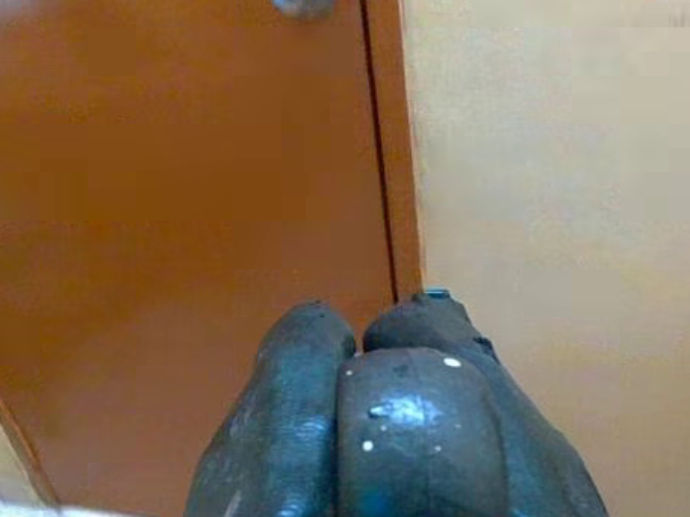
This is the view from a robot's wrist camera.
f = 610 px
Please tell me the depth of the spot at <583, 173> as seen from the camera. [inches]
25.4

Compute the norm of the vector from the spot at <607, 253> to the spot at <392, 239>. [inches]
9.4

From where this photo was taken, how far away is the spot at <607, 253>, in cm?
67.2

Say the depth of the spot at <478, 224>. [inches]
28.0

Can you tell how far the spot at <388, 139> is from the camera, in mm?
679

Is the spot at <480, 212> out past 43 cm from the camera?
yes

